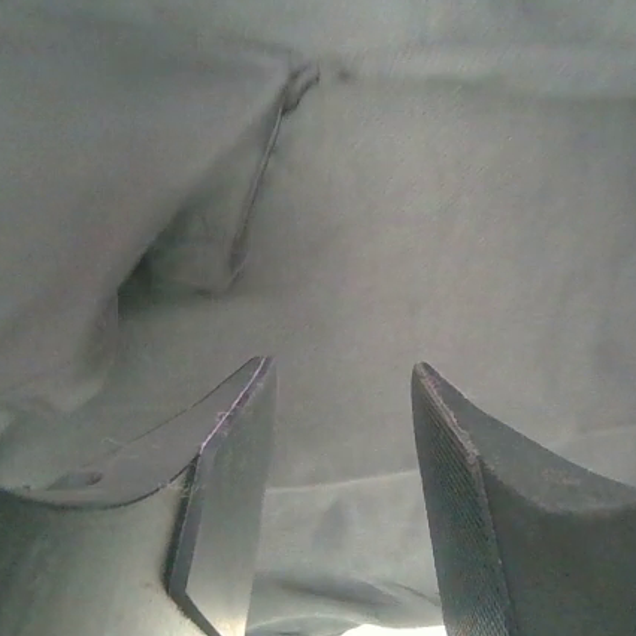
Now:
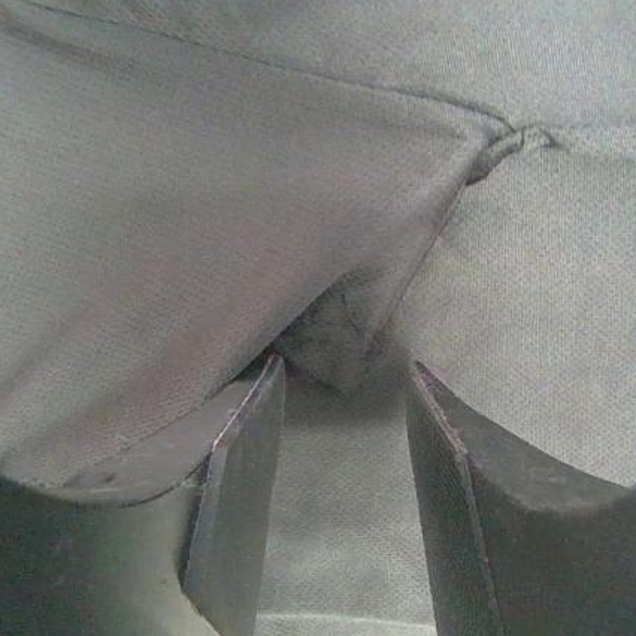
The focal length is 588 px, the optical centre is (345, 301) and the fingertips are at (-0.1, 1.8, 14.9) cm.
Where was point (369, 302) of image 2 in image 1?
[223, 218]
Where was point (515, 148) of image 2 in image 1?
[314, 79]
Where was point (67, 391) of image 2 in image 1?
out of view
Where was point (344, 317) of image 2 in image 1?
[204, 234]
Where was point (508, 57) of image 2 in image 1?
[298, 8]
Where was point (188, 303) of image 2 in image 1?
[68, 234]
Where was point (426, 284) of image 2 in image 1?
[268, 198]
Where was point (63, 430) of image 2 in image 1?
out of view
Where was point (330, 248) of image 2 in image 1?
[178, 176]
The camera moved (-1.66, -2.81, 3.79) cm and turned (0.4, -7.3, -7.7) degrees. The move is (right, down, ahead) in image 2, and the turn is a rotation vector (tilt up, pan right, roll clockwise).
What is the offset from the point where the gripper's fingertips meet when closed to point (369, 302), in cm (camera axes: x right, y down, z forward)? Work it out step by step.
Match in image 1: (223, 218)
Lens distortion: small
Corrected for the turn = (223, 218) rotated by (-0.4, 7.3, 7.7) degrees = (311, 213)
Shift in y = 213 - 302 = -89 px
Pixels from centre = 213 - 301 = -88 px
Depth = (focal length * move down - pixels from centre * move ahead) / shift = (588 * (-2.81) - (-88) * 3.79) / (-89) = (-1652.28 - (-333.52)) / (-89) = -1318.76 / (-89) = 14.8 cm
Right of the camera = (x - centre x) * depth / focal length = (369 - 345) * 14.8 / 588 = 0.6 cm
Down from the camera = (y - centre y) * depth / focal length = (302 - 301) * 14.8 / 588 = 0.0 cm
Offset = (right, down, depth) - fingertips = (0.6, 0.0, 14.8) - (-0.1, 1.8, 14.9) = (0.7, -1.8, -0.1) cm
If I closed now, would that point be between the fingertips? maybe
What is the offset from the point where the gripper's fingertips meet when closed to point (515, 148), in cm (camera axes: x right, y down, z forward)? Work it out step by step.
Match in image 1: (314, 79)
Lens distortion: small
Corrected for the turn = (314, 79) rotated by (-0.4, 7.3, 7.7) degrees = (419, 86)
Shift in x = 419 - 515 = -96 px
Pixels from centre = 419 - 345 = 74 px
Depth = (focal length * move right - pixels from centre * move ahead) / shift = (588 * (-1.66) - 74 * 3.79) / (-96) = (-976.08 - 280.46) / (-96) = -1256.54 / (-96) = 13.1 cm
Right of the camera = (x - centre x) * depth / focal length = (515 - 345) * 13.1 / 588 = 3.8 cm
Down from the camera = (y - centre y) * depth / focal length = (148 - 301) * 13.1 / 588 = -3.4 cm
Offset = (right, down, depth) - fingertips = (3.8, -3.4, 13.1) - (-0.1, 1.8, 14.9) = (3.9, -5.2, -1.8) cm
If I closed now, would that point be between the fingertips? no
